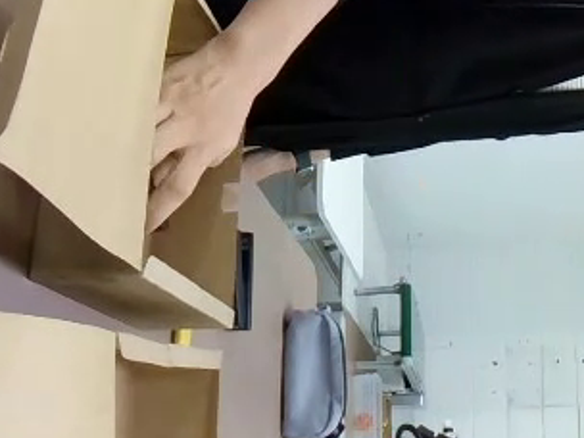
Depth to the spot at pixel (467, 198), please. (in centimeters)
about 394.7cm
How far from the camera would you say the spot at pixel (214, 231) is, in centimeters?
about 63.2cm
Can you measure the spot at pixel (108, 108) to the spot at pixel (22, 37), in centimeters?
about 10.9cm
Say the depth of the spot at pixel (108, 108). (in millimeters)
about 366mm
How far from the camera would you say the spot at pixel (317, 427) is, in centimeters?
about 107.8cm
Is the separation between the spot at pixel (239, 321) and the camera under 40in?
yes
